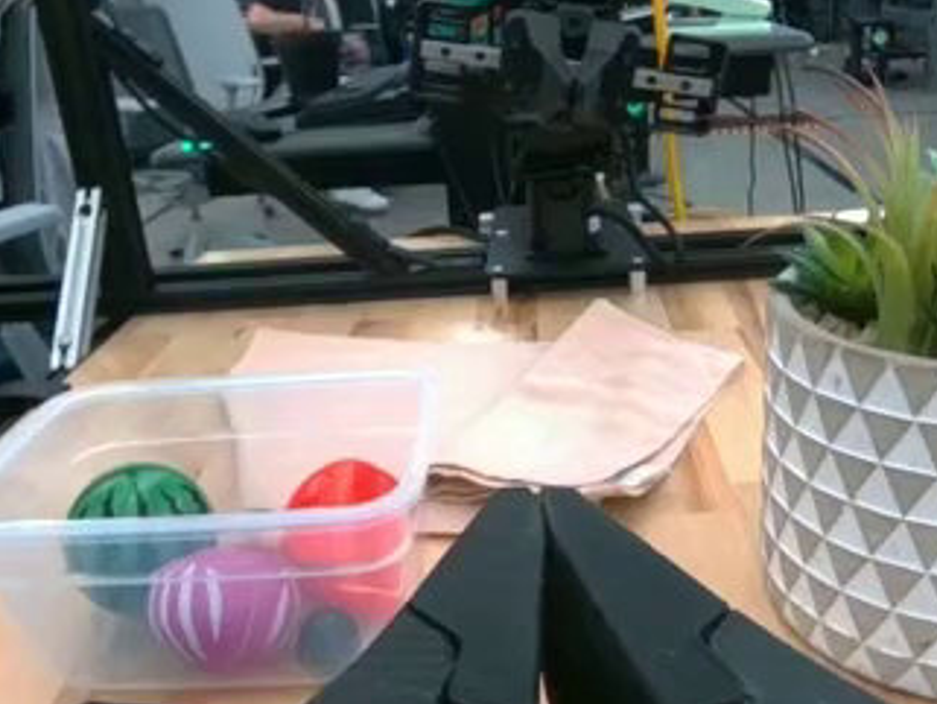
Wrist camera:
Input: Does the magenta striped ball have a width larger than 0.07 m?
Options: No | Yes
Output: No
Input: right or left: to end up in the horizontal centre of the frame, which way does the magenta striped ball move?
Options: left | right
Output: right
